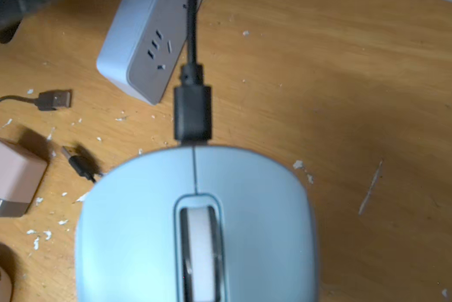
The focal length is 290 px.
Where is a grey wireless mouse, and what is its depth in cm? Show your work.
Pixel: (199, 254)
Endpoints: (77, 290), (317, 290)
Apparent span = 317 - 77 = 240 px
Real span ≈ 5.4 cm
Distance from the camera = focal length * real span / apparent span = 290 * 5.4 / 240 = 6.5 cm
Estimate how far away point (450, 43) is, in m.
0.166
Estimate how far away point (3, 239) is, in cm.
22.8
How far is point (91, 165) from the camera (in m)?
0.215
